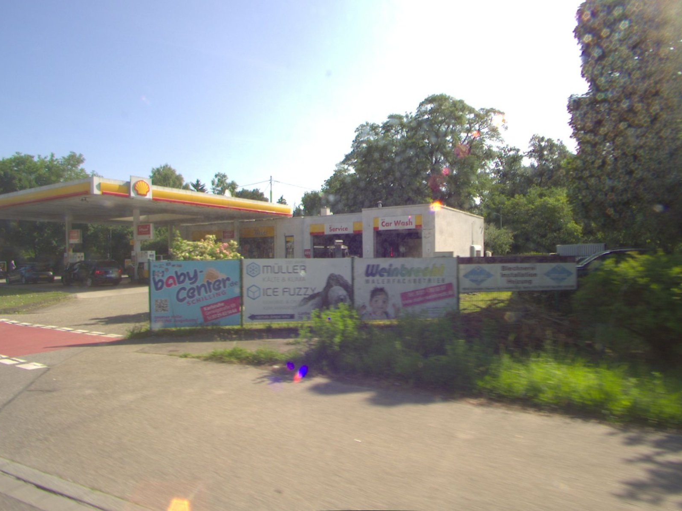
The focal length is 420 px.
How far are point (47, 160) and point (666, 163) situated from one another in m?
63.6

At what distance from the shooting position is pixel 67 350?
25.3 feet

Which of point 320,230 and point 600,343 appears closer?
point 600,343

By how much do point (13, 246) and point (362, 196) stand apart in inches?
1654

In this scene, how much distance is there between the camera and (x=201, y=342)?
27.1 ft

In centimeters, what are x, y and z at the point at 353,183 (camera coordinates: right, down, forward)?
(194, -1063, 6424)

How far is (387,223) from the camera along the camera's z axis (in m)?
27.2

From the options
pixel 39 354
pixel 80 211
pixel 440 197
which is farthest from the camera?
pixel 440 197

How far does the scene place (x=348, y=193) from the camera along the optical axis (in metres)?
67.2

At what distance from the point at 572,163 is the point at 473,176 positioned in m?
40.2

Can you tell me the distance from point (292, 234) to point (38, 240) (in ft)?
107

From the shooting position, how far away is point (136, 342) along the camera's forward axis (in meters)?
8.41

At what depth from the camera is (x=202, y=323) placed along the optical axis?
9341 millimetres

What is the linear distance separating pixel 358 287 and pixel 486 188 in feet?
170

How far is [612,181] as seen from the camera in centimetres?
1138

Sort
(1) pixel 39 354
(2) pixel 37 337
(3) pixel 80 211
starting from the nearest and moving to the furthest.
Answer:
(1) pixel 39 354
(2) pixel 37 337
(3) pixel 80 211

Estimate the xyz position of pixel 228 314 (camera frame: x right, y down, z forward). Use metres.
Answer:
(-2.47, 1.26, 9.40)

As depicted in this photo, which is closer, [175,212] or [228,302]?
[228,302]

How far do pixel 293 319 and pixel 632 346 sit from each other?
6505 mm

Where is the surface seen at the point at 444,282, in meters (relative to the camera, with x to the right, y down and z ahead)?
(2.44, 0.60, 9.64)

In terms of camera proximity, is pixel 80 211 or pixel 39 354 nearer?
pixel 39 354

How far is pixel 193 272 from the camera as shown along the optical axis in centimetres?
938

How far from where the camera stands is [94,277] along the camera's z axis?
2611 cm
